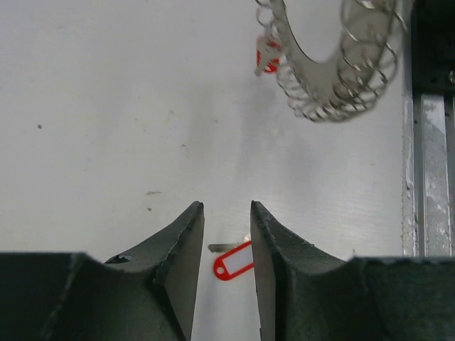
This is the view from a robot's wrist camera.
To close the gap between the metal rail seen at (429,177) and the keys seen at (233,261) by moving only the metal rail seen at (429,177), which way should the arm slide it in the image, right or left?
Left.
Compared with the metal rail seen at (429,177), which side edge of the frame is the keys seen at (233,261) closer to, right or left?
Left.
